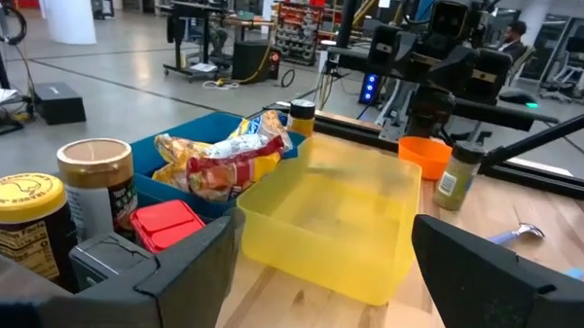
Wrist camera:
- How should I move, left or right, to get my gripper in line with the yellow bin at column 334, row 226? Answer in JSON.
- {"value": "right"}
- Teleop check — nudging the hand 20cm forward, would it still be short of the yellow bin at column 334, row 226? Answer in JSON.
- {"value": true}
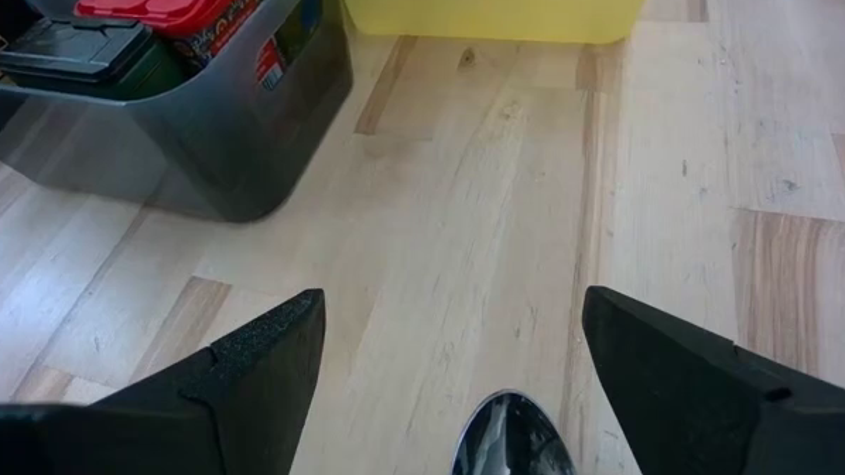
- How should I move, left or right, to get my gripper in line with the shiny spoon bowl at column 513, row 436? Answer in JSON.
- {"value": "right"}
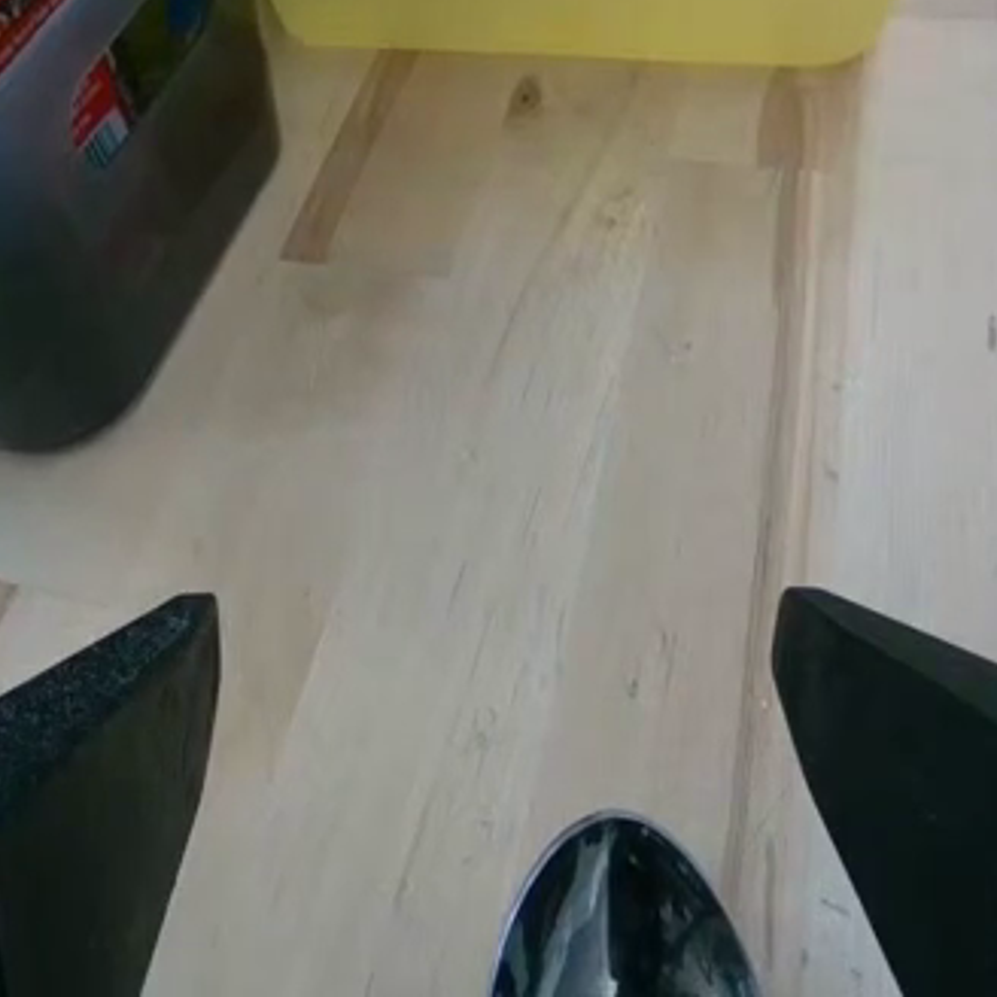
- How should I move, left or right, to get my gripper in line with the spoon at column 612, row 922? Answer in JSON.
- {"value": "right"}
